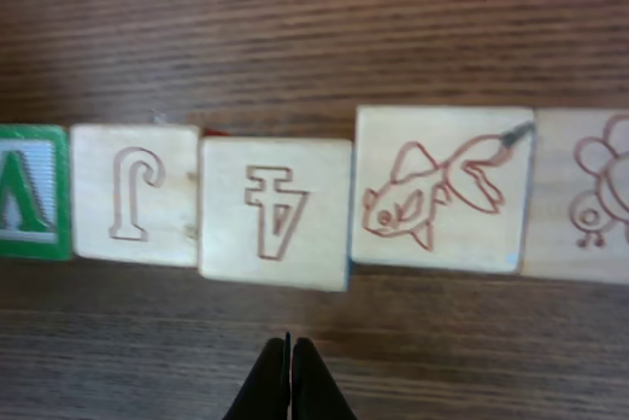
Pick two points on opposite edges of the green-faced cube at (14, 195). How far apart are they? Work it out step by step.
Real span ≈ 2.9 cm
Edges: (14, 124), (14, 255)
Span in the image = 255 − 124 = 131 px
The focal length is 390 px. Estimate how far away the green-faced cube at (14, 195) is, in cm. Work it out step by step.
Depth = focal length × real span ÷ span in the image = 390 × 2.9 ÷ 131 = 8.6 cm
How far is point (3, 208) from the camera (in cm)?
8.8
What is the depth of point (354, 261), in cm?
7.5
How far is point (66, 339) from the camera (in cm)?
12.3
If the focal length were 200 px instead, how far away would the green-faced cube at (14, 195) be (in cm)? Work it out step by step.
Depth = focal length × real span ÷ span in the image = 200 × 2.9 ÷ 131 = 4.4 cm
